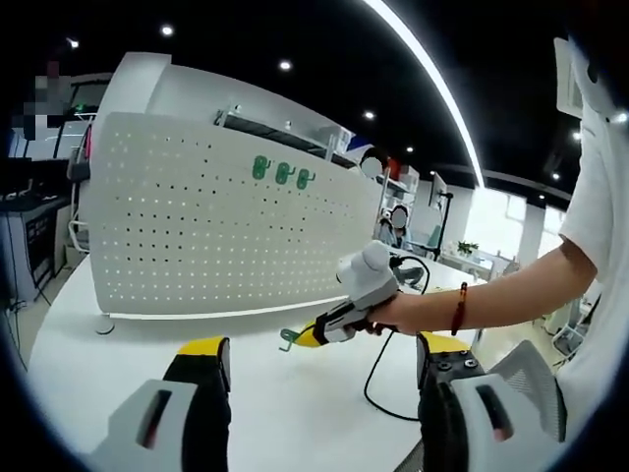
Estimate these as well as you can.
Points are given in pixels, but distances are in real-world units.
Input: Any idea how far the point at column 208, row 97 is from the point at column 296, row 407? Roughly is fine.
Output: 3072 mm.
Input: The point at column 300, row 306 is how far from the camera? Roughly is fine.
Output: 535 mm.
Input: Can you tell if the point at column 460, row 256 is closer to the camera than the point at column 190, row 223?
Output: No.
